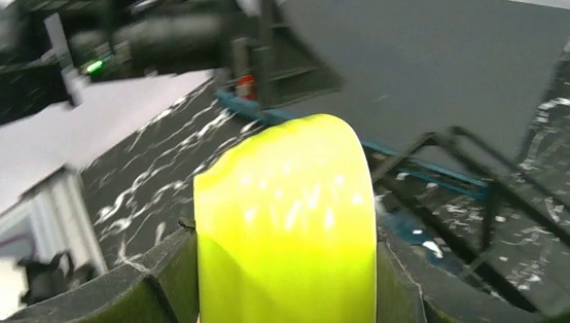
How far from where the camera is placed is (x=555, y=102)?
0.561 metres

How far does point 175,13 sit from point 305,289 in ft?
0.919

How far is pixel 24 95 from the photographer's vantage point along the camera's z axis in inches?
12.52

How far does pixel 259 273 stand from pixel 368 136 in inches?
18.50

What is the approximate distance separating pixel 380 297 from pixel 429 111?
1.575 feet

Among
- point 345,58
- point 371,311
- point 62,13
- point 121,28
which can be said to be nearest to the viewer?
point 371,311

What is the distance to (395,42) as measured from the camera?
64.3 centimetres

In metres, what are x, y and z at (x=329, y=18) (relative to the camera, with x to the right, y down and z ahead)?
(0.072, -0.227, 0.715)

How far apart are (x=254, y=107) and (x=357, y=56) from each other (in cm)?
16.9

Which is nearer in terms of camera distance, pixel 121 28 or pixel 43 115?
pixel 121 28

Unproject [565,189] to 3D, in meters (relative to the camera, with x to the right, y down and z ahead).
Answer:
(0.327, 0.033, 0.498)

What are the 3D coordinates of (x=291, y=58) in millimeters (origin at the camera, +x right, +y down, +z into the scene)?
(6, -82, 359)

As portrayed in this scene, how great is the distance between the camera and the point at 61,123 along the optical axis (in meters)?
0.738

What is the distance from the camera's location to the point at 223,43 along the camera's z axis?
0.354 m

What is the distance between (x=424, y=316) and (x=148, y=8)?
324mm

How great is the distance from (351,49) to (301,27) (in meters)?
0.106

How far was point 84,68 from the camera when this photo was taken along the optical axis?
333 millimetres

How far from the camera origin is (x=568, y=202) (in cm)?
48.9

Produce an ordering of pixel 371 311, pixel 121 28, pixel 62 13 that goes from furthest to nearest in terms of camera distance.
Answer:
pixel 121 28
pixel 62 13
pixel 371 311

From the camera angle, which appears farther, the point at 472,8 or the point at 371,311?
the point at 472,8

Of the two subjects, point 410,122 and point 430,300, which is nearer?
point 430,300

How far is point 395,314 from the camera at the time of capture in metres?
0.101

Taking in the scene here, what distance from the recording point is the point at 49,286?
0.520 metres
